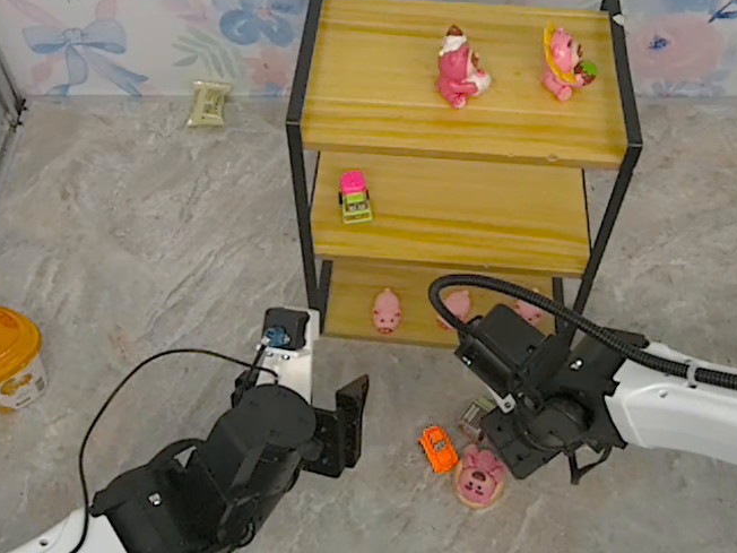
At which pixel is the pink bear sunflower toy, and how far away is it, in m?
(564, 69), 0.723 m
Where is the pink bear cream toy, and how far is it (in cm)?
(461, 77), 72.8 cm
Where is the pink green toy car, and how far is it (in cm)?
(354, 193), 86.7 cm
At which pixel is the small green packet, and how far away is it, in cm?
(207, 112), 119.8 cm
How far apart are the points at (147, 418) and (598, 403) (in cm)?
52.6
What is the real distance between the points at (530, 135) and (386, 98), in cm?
13.1
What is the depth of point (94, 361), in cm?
97.1
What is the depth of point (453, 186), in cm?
90.7
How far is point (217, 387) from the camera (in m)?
0.952
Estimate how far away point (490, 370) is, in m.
0.714
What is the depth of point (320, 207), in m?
0.895
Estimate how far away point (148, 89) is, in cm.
125.2
